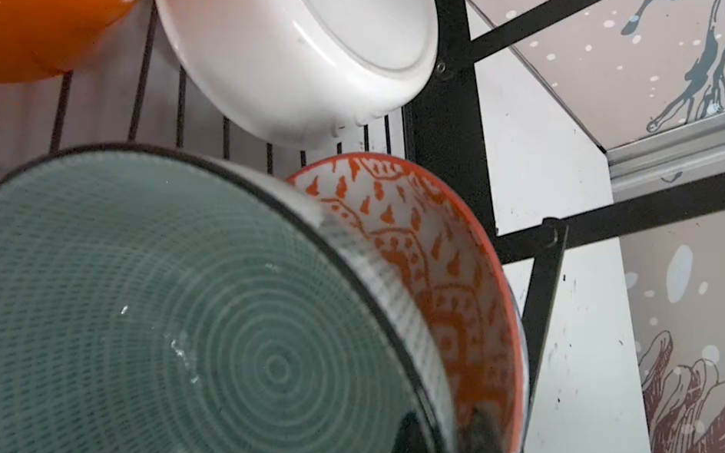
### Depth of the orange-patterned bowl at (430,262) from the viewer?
Around 14.8cm.

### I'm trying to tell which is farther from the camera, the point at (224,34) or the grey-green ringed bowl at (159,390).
The more distant is the point at (224,34).

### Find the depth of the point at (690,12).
Close to 45.0cm.

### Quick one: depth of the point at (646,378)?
Estimated at 57.9cm.

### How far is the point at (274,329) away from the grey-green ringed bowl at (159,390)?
Estimated: 3.2cm.

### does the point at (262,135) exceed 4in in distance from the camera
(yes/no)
yes

